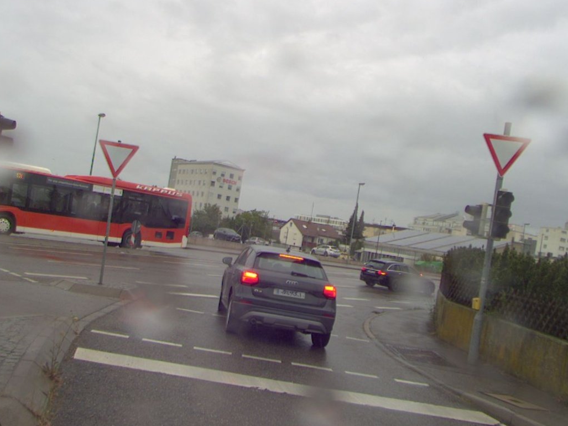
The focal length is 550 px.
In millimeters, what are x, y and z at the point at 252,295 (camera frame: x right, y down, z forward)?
(-514, 1259, 8630)

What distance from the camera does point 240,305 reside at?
8610 millimetres

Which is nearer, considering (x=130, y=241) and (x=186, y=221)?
(x=130, y=241)

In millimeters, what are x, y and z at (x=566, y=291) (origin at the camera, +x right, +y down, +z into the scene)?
(4451, 1210, 8908)

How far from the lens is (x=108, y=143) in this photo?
36.3 feet

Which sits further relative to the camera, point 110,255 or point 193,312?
point 110,255

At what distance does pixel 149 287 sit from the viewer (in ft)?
43.7

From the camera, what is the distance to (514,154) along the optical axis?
10.1 m

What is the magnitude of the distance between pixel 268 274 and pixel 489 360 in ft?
15.4

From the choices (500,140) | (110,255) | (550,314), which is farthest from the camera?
(110,255)

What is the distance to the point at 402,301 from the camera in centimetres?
2406

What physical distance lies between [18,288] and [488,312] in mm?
8747

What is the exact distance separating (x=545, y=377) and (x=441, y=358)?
165 inches

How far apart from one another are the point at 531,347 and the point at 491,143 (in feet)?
11.4

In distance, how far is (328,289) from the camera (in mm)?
8874

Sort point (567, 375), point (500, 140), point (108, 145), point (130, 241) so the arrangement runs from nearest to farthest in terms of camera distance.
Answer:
1. point (567, 375)
2. point (500, 140)
3. point (108, 145)
4. point (130, 241)

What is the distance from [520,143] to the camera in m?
10.1

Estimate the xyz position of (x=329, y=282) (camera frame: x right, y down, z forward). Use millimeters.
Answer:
(725, 1083, 8827)

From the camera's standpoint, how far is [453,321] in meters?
12.4

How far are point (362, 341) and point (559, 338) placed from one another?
11.7 ft

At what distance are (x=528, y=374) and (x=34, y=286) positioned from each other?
8.93 meters

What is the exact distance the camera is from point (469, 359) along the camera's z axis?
1070cm
